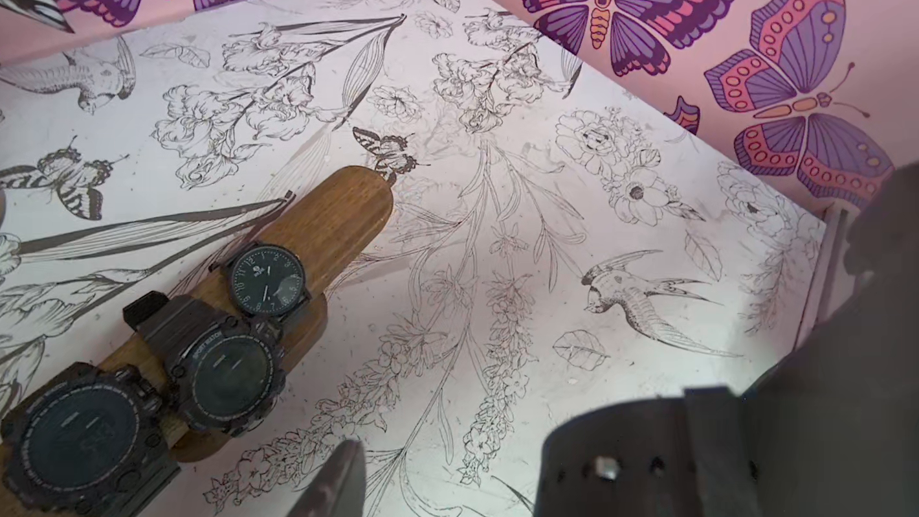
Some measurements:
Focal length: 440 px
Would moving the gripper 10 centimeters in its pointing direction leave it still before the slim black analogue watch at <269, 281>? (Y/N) Y.
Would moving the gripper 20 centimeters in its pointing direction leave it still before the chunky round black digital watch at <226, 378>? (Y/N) N.
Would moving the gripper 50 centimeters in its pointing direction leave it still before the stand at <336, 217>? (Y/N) N.
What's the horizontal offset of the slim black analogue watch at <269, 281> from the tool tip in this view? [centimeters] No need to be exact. 11 centimeters left.
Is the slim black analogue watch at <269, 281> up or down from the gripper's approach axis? Down.
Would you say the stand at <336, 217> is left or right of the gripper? Left.
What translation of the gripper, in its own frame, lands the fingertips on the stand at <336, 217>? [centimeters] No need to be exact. 9 centimeters left, then 4 centimeters down, then 20 centimeters forward.
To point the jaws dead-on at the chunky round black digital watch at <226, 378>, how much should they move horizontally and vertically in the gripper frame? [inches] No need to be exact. 5 inches left, then 3 inches down.
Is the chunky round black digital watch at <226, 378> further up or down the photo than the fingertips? Up.
